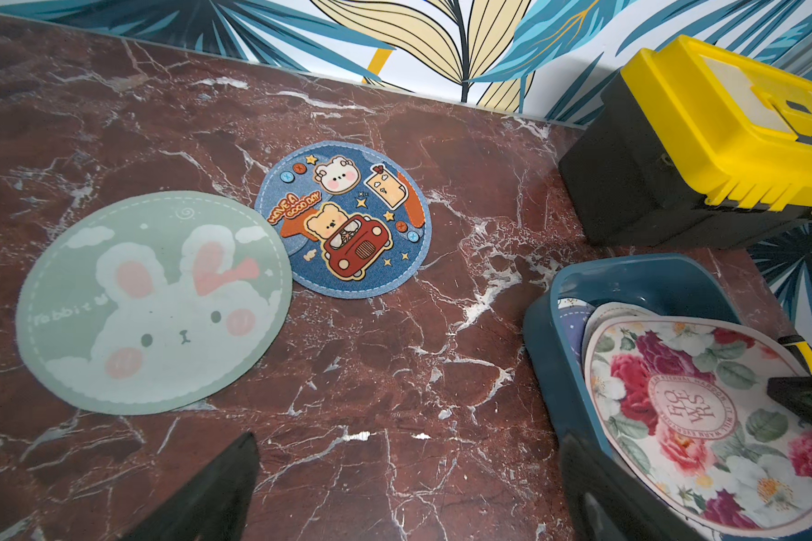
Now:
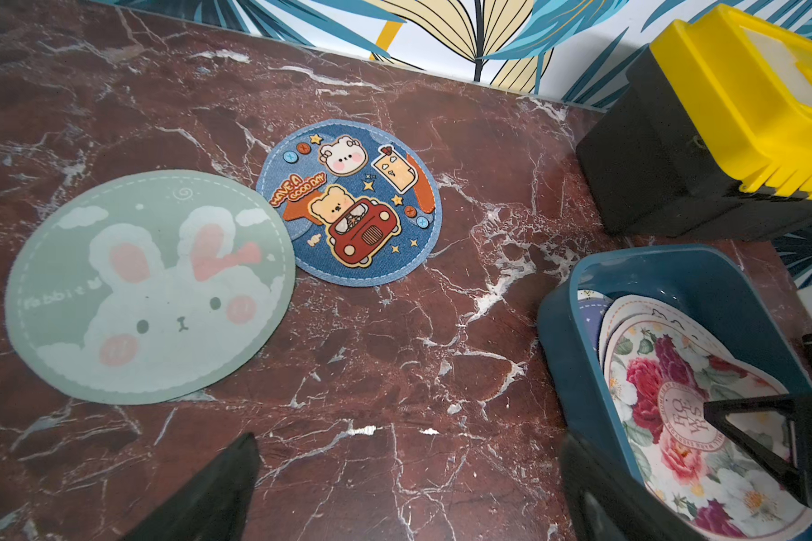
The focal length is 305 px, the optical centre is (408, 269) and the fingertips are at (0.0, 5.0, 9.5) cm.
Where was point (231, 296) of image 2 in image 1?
[231, 310]
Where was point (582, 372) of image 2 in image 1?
[564, 378]
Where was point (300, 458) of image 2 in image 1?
[297, 464]
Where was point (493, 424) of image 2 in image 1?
[482, 429]
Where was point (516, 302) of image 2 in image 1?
[503, 311]
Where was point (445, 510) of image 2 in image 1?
[437, 512]
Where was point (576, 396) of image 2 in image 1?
[560, 401]
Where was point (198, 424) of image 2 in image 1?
[199, 433]
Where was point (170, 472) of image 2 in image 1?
[173, 479]
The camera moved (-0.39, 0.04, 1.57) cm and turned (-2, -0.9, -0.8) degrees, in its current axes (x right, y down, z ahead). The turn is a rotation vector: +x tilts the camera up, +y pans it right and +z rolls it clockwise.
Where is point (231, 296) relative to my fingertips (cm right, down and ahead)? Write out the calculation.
Same point in image 1: (231, 310)
Lens distortion: small
Without the rotation = (231, 310) rotated by (2, 0.9, 0.8) degrees = (238, 296)
Disparity in x = 238 - 231 = 7 px, too small to triangulate
Depth by eye ≈ 23.9 cm
Right of the camera = (x - centre x) * depth / focal length = (231 - 408) * 23.9 / 305 = -13.9 cm
Down from the camera = (y - centre y) * depth / focal length = (296 - 269) * 23.9 / 305 = 2.1 cm
Offset = (right, down, depth) - fingertips = (-13.9, 2.1, 23.9) - (0.0, 5.0, 9.5) = (-13.9, -2.9, 14.4) cm
Between the fingers? no
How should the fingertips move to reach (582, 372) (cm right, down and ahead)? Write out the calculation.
Same point in image 1: (564, 378)
Lens distortion: small
Without the rotation = (564, 378) rotated by (2, 0.9, 0.8) degrees = (567, 369)
Disparity in x = 567 - 582 = -15 px
Pixels from centre = 567 - 408 = 159 px
Depth = (focal length * move right - pixels from centre * move ahead) / disparity = (305 * (-0.39) - 159 * 1.57) / (-15) = (-118.95 - 249.63) / (-15) = -368.58 / (-15) = 24.6 cm
Right of the camera ≈ 14.1 cm
Down from the camera ≈ 7.8 cm
Offset = (right, down, depth) - fingertips = (14.1, 7.8, 24.6) - (0.0, 5.0, 9.5) = (14.1, 2.8, 15.1) cm
Between the fingers? no
